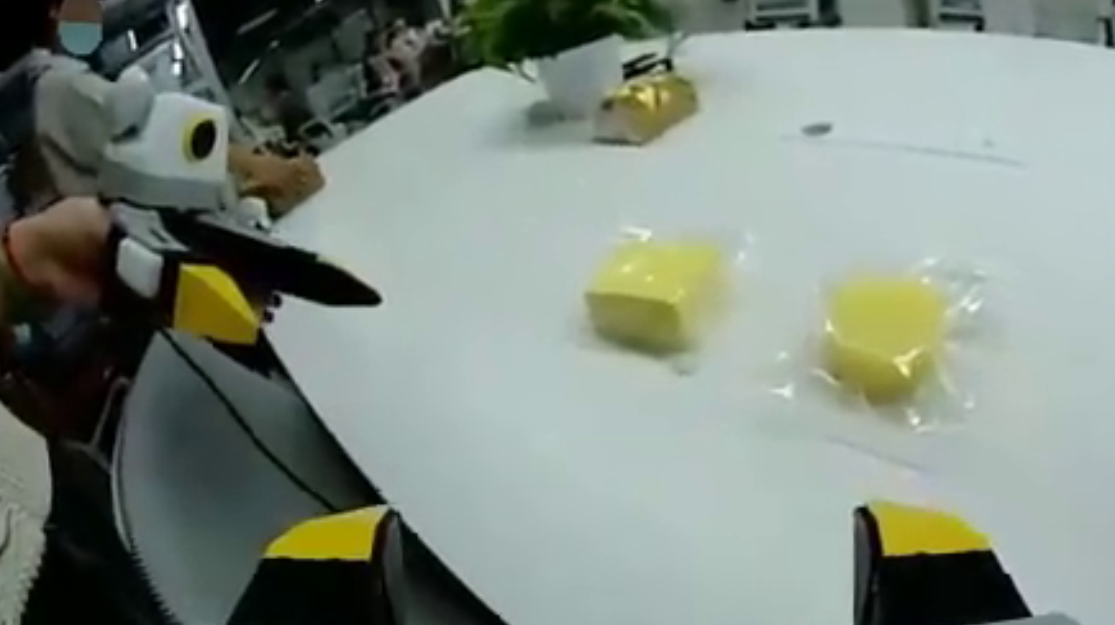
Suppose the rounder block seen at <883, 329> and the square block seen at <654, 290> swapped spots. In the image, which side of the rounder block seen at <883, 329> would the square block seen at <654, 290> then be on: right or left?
right
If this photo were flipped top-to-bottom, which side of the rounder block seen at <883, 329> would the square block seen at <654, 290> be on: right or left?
left
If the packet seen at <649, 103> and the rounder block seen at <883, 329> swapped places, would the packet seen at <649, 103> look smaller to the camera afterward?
no
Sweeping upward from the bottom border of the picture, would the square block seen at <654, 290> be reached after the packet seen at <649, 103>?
no
